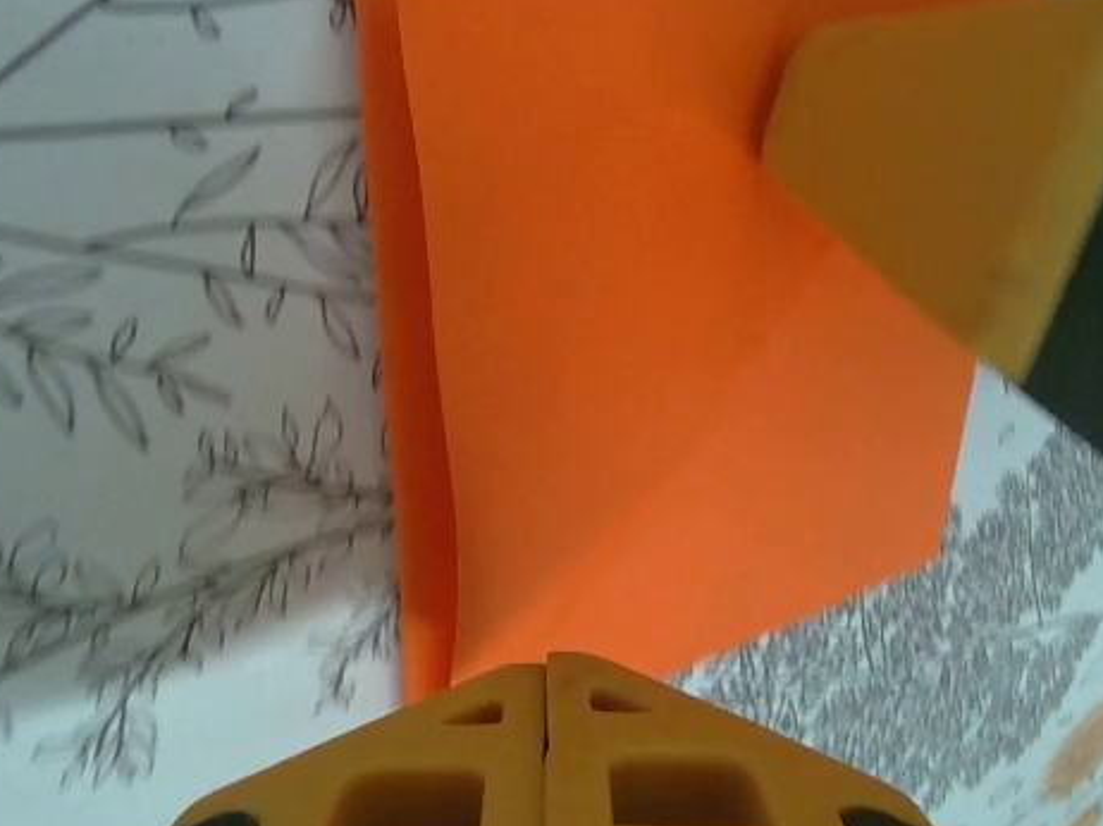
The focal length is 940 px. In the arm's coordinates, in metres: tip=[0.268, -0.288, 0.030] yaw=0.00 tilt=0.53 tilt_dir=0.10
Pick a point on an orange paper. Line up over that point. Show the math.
Orange paper: pixel (619, 452)
Going straight down, the gripper lands at: (458, 598)
Offset right in the image ≈ 0.021 m
Offset up in the image ≈ 0.014 m
Image right, in the arm's axes = (cos(yaw), sin(yaw)) = (cos(0.00), sin(0.00)) = (1.000, 0.000)
Image up, in the arm's axes = (-sin(yaw), cos(yaw)) = (0.000, 1.000)
Move = offset right × image right + offset up × image up = 0.021 × (1.000, 0.000) + 0.014 × (0.000, 1.000) = (0.021, 0.014) m
Goal = tip + move = (0.268, -0.288) + (0.021, 0.014) = (0.289, -0.274) m
Distance to move = √(0.021² + 0.014²) = 0.025 m
Lined up already (within 0.02 m)? 0.025 ≥ 0.02, so no
